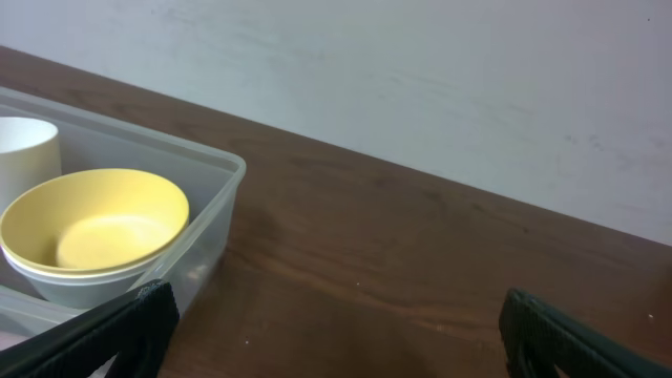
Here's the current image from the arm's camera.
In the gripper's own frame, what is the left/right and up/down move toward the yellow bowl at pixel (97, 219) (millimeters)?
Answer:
left by 196, then down by 69
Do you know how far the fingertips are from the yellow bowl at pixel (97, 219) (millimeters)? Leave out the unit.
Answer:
268
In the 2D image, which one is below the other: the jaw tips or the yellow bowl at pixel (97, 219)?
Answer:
the jaw tips
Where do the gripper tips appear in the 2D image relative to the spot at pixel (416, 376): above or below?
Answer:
above
